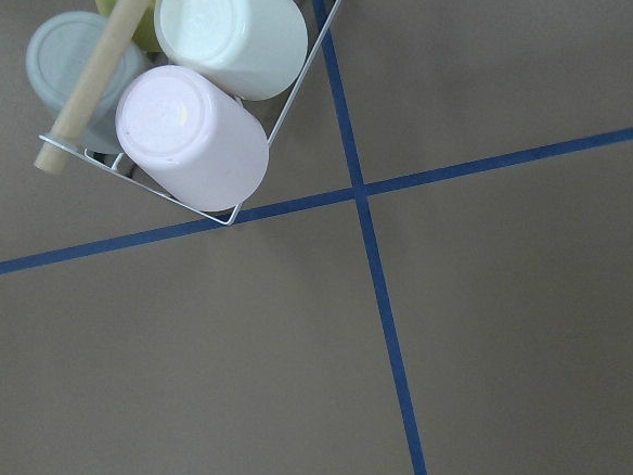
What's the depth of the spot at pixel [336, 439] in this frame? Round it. Estimated at 41 cm.
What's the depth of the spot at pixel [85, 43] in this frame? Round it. Estimated at 27 cm.
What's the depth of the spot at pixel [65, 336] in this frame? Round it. Estimated at 41 cm.
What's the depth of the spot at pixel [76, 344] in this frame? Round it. Estimated at 41 cm.
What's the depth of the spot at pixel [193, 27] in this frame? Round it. Estimated at 27 cm.
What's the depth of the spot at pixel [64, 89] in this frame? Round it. Estimated at 26 cm.
